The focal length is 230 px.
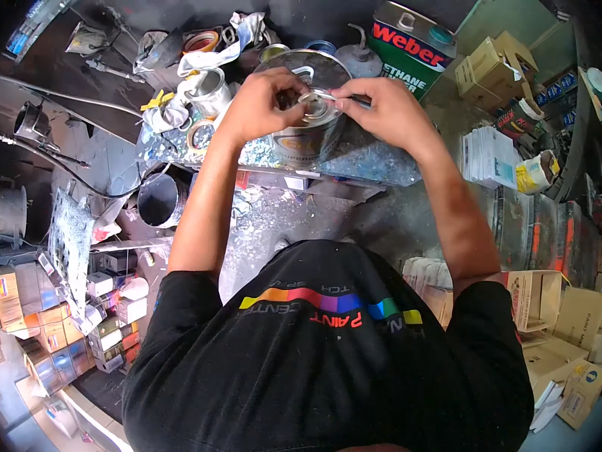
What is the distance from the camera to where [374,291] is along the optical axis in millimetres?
277

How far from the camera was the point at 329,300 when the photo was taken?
27.0 centimetres

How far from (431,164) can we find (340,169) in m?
0.293

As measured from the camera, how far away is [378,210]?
4.638 ft

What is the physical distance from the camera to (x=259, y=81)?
0.248m

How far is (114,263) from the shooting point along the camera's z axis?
1.184 metres

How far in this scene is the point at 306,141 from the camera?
0.393 m

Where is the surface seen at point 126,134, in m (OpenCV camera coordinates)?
(-0.627, -0.338, 0.608)

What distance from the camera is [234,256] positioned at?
4.692 feet

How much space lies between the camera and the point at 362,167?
507 millimetres

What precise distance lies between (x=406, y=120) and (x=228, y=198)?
0.858 ft

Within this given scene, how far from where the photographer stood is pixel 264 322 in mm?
219

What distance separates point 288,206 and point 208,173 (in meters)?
1.124

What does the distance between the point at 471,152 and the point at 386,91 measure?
1.577 metres

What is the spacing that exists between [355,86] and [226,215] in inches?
10.14

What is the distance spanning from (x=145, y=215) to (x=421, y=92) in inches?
52.12

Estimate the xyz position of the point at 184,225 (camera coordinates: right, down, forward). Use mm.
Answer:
(-172, -2, 311)

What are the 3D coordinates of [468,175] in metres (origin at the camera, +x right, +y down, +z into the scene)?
(1.177, -0.374, 1.286)
